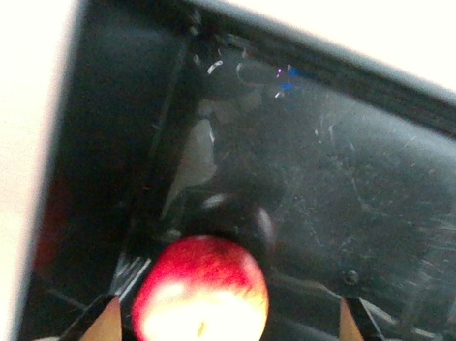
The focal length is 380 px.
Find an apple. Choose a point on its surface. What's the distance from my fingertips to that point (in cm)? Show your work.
Where the fingertips would meet: at (230, 317), depth ≈ 16.4 cm
Apple: at (199, 307), depth ≈ 18.9 cm
Forward = object depth − fingertip depth = 18.9 − 16.4 = 2.5 cm
Right of the fingertips ≈ -1.7 cm
Down from the fingertips ≈ 0.4 cm
Total distance = √(forward² + right² + down²) = √(2.5² + (-1.7)² + 0.4²) = 3.0 cm
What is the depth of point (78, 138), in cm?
15.4
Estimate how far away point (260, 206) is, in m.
0.239
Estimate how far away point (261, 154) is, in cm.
22.9
